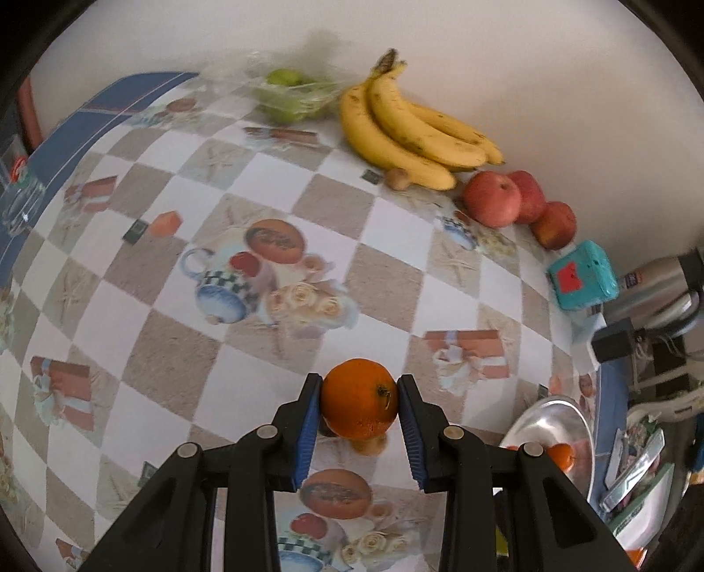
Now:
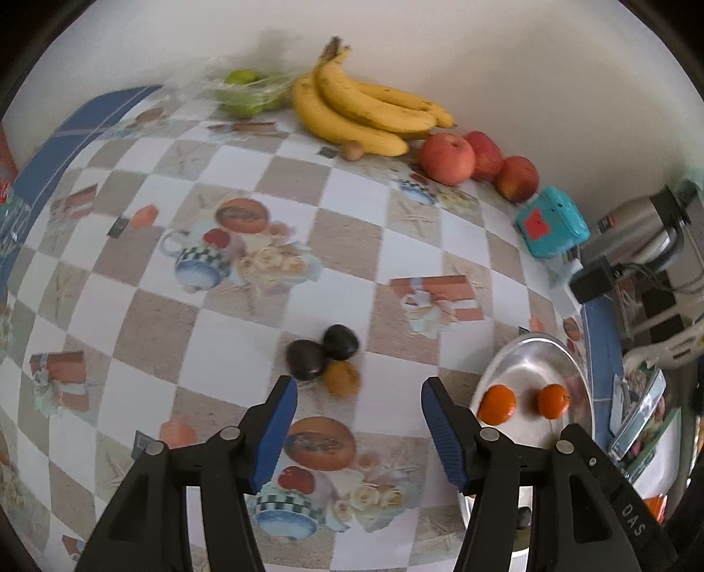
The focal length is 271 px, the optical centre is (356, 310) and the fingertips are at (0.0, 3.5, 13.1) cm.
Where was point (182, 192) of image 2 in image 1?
[210, 201]
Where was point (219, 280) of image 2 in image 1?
[245, 314]
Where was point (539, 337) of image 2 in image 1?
[559, 399]
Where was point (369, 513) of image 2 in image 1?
[374, 557]
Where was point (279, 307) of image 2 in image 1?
[309, 353]
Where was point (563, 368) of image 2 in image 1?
[575, 429]
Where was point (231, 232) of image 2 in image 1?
[262, 259]
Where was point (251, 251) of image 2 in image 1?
[282, 285]
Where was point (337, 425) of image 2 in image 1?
[356, 478]
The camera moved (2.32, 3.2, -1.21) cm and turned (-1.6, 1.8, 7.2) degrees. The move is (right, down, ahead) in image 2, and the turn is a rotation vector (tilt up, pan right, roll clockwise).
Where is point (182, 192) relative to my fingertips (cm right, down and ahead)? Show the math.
Same point in image 1: (210, 201)
Lens distortion: too large to triangulate
Depth ≈ 20.8 cm
Right of the camera ≈ -17.1 cm
Down from the camera ≈ -11.6 cm
From the fingertips = (right, down, depth) − fingertips = (-17.1, -11.6, 20.8) − (0.0, 3.5, 13.1) = (-17.1, -15.1, 7.7) cm
Between the fingers? no
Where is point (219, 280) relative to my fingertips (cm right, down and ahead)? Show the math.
Same point in image 1: (245, 314)
Lens distortion: too large to triangulate
Depth ≈ 19.3 cm
Right of the camera ≈ -10.8 cm
Down from the camera ≈ -2.3 cm
From the fingertips = (right, down, depth) − fingertips = (-10.8, -2.3, 19.3) − (0.0, 3.5, 13.1) = (-10.8, -5.8, 6.2) cm
Between the fingers? no
